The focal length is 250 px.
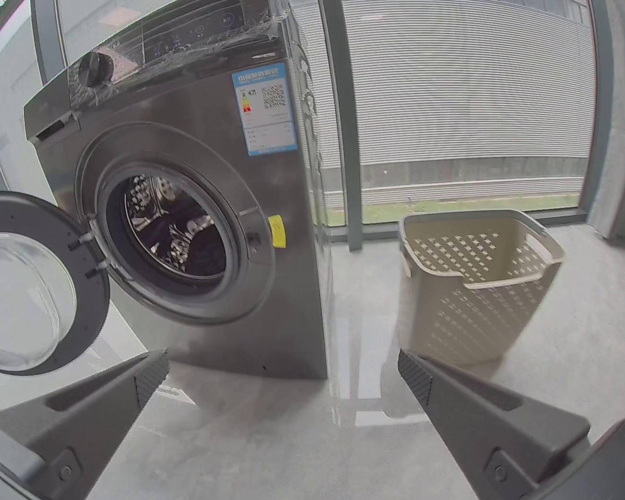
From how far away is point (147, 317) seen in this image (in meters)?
0.57

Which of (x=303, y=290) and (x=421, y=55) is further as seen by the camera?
(x=421, y=55)

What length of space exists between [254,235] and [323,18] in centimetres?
81.6

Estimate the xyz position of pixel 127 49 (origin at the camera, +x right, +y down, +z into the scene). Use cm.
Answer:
(-25.3, -28.3, 22.0)

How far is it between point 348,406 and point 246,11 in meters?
0.79

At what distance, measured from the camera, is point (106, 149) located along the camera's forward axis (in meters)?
0.32

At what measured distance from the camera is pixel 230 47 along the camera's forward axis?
0.23m

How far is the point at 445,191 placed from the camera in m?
1.12

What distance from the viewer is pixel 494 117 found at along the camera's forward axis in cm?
89.8

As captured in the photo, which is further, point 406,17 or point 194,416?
point 406,17

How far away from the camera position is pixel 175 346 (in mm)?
636

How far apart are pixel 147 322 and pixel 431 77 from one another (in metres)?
1.33

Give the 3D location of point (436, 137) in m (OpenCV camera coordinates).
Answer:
(0.554, -0.474, 0.975)

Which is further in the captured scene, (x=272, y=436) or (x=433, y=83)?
(x=433, y=83)

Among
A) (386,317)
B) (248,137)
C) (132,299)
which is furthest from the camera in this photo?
(386,317)

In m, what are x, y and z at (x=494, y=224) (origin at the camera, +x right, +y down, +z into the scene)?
(0.527, -0.062, 0.640)

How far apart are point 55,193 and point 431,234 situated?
96.7 centimetres

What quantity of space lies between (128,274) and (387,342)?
73.7 centimetres

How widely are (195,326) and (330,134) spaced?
0.85 meters

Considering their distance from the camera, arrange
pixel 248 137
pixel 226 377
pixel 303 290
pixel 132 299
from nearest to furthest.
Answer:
1. pixel 248 137
2. pixel 303 290
3. pixel 132 299
4. pixel 226 377

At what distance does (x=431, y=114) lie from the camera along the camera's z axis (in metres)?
0.92

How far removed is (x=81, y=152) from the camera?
0.32 m

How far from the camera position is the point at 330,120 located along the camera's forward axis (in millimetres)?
913
